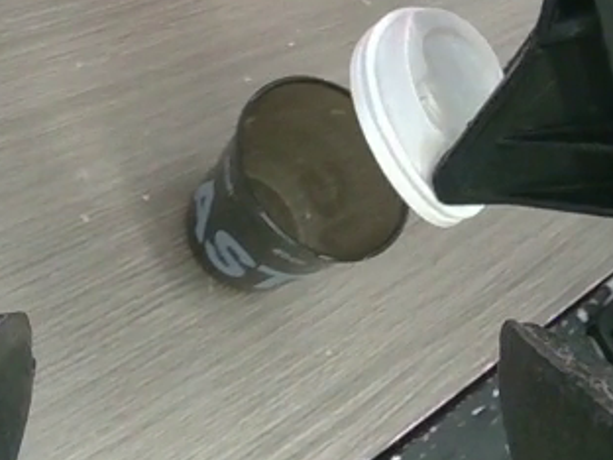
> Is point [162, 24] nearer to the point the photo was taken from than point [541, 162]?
no
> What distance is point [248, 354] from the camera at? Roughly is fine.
0.43 metres
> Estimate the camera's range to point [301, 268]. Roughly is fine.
0.37 metres
